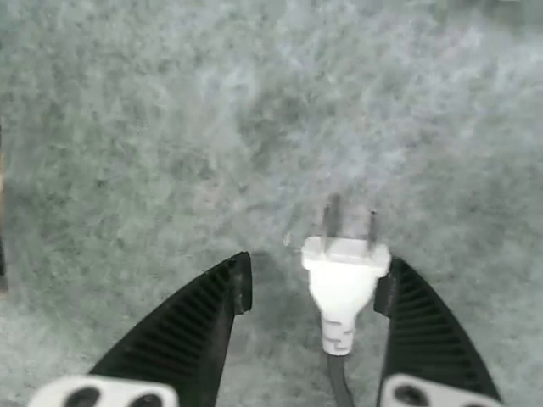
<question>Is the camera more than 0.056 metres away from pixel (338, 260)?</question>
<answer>Yes</answer>
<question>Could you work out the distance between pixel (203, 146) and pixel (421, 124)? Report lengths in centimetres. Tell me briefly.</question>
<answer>The 3D distance between pixel (203, 146) and pixel (421, 124) comes to 6.1 centimetres.</answer>
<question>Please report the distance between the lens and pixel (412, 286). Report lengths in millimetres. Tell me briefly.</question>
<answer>Measured from the camera, pixel (412, 286) is 110 millimetres away.</answer>
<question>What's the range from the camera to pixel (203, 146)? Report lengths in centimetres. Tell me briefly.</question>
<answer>In camera coordinates, pixel (203, 146) has a depth of 11.2 centimetres.</answer>
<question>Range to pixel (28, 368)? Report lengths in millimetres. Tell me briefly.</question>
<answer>Pixel (28, 368) appears at a camera distance of 167 millimetres.</answer>
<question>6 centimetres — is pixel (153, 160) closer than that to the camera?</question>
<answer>No</answer>
